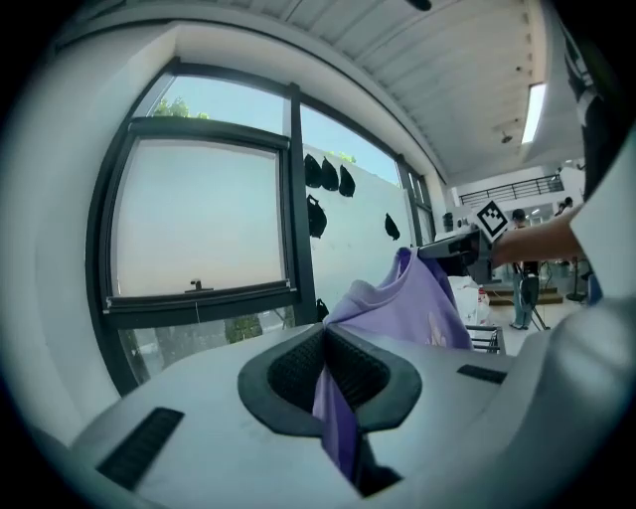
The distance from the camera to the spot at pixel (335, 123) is 1152 millimetres.
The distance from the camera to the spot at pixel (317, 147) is 977 millimetres.
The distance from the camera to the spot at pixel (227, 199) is 596 millimetres.
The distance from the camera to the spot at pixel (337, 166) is 1056 millimetres.
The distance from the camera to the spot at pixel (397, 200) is 1625 millimetres.
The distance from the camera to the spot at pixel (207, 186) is 543 millimetres.
